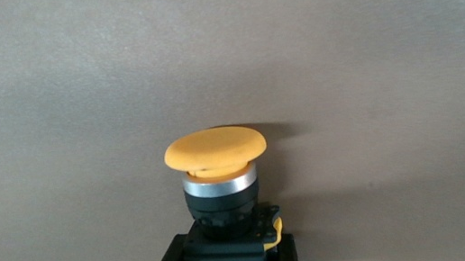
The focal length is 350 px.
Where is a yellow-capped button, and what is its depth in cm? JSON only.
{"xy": [214, 153], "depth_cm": 12.7}
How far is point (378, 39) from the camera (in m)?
0.134
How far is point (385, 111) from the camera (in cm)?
14.0
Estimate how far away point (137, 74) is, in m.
0.151
